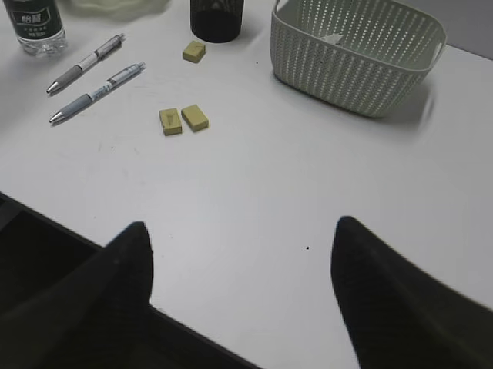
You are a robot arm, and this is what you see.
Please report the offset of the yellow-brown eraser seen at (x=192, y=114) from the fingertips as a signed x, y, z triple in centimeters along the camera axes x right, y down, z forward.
[-6.6, -9.3, 33.7]
